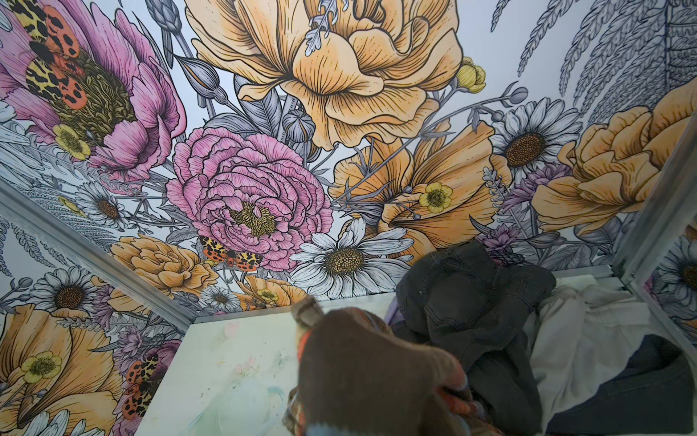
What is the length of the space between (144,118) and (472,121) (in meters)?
0.523

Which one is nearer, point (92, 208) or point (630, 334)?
point (630, 334)

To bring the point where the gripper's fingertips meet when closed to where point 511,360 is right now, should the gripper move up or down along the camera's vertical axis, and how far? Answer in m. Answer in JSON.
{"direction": "down", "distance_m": 0.140}

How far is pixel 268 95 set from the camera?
1.194ft

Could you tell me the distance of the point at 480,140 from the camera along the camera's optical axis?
14.76 inches

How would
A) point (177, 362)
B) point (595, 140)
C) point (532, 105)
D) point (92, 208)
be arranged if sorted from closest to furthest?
point (532, 105) < point (595, 140) < point (92, 208) < point (177, 362)

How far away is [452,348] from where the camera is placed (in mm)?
377

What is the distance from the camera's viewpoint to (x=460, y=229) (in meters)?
0.493

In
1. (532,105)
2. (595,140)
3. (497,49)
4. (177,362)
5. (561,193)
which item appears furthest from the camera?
(177,362)

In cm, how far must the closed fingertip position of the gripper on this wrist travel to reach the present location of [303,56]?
36.0

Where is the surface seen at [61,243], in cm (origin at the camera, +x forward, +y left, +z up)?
(59.7, 68.8, -2.7)

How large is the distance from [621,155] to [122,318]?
1.149 m

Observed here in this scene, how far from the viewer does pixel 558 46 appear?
293mm

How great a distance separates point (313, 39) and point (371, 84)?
0.092m

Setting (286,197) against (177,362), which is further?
(177,362)

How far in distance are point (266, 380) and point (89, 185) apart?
56.1cm

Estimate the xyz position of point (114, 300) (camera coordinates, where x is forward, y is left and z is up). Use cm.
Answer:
(68.5, 64.0, -18.1)

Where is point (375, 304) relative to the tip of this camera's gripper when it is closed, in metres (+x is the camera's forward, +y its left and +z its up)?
(0.541, -0.089, -0.130)

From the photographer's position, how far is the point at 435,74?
324 millimetres

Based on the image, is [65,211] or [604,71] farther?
[65,211]

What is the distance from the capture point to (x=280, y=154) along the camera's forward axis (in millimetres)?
426

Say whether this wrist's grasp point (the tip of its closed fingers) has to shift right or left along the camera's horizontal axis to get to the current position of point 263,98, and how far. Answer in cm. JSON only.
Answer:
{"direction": "left", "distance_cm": 11.8}

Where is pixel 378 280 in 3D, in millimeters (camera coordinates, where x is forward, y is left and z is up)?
(629, -93, -120)

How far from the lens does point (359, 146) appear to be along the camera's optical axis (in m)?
0.402

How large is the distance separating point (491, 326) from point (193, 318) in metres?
0.910

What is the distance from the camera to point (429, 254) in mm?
535

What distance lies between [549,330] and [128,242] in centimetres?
92.8
